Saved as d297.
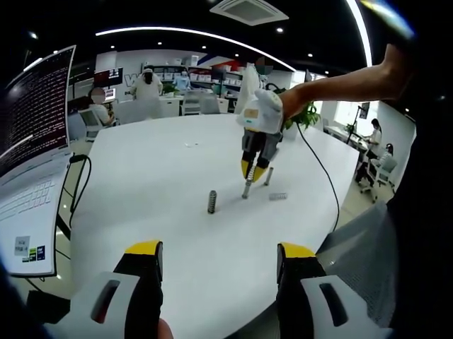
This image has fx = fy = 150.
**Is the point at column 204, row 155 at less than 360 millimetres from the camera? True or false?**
false

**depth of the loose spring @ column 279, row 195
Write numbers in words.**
three hundred ninety-five millimetres

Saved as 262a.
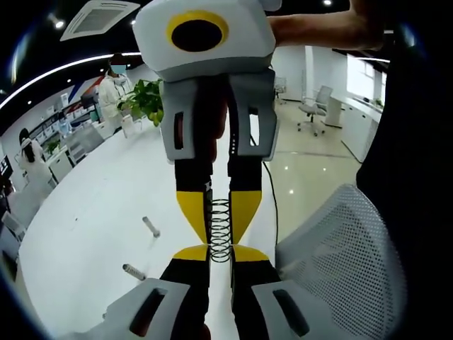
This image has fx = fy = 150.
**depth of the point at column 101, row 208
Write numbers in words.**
three hundred fifty millimetres

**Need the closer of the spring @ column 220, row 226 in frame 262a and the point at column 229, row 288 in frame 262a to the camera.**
the spring @ column 220, row 226 in frame 262a

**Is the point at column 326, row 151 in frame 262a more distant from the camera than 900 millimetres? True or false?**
true

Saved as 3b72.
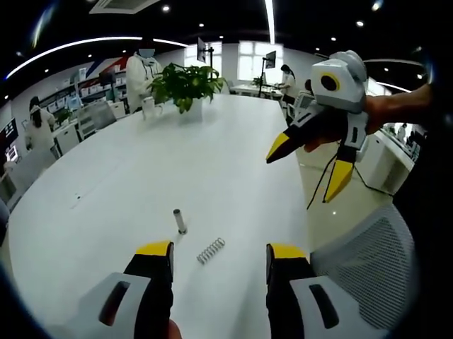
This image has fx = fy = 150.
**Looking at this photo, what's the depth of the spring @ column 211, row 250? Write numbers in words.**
two hundred twenty-six millimetres

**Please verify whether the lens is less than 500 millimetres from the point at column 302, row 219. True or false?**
true

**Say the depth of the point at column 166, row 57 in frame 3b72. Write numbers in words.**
four thousand two hundred eighty-five millimetres

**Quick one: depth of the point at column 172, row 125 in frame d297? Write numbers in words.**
eight hundred seventy-eight millimetres

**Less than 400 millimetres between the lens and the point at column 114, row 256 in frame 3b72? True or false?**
true

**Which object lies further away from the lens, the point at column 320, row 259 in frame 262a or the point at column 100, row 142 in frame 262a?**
the point at column 100, row 142 in frame 262a

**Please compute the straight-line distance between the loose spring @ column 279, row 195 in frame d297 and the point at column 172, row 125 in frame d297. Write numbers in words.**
seven hundred seventy-four millimetres

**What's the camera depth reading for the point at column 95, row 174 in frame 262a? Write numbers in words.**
five hundred twenty-two millimetres

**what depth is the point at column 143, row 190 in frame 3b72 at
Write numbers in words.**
three hundred thirty-two millimetres

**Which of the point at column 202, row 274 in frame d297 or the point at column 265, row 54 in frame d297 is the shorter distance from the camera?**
the point at column 202, row 274 in frame d297

